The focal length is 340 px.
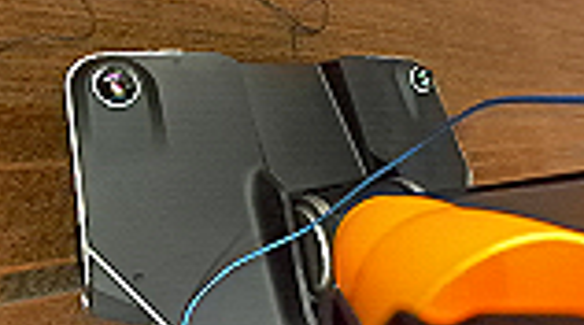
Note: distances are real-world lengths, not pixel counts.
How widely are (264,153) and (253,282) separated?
0.191 m

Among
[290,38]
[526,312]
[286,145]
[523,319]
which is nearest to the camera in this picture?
[523,319]

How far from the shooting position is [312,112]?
58.3 cm

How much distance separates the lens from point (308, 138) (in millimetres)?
557

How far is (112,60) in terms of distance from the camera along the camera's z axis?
16.65 inches

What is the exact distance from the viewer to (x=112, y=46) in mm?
675

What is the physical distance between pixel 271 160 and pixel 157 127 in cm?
16.8

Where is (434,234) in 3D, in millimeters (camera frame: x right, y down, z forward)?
(71, 36, 167)

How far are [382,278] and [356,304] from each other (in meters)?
0.021

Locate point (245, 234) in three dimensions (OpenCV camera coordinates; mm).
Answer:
(-58, 90, 421)

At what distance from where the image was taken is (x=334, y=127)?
588 mm

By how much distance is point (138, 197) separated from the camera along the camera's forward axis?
0.395m

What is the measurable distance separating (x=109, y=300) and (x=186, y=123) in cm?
23.0

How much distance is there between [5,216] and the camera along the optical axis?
1.830 feet

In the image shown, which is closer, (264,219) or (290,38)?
(264,219)

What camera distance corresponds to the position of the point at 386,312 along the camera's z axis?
0.525ft

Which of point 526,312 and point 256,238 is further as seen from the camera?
point 256,238

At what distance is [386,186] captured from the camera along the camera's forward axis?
1.587 ft

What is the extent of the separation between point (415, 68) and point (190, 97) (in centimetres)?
44.1

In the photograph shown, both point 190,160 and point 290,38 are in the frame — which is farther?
point 290,38

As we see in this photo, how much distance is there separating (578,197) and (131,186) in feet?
1.352

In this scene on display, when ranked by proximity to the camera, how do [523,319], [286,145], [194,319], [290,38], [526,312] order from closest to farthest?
1. [523,319]
2. [526,312]
3. [194,319]
4. [286,145]
5. [290,38]

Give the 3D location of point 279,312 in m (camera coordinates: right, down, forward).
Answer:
(-0.016, 0.180, 0.403)
